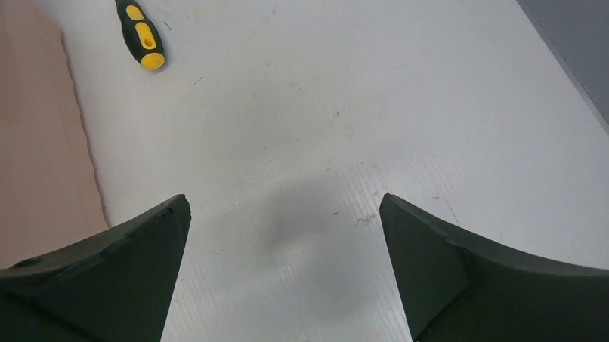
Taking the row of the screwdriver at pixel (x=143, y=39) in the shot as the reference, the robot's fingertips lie below it.
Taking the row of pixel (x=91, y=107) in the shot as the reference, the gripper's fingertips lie below it.
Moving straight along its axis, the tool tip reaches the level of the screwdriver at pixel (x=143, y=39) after 7.4 in.
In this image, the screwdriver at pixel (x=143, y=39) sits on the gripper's left.
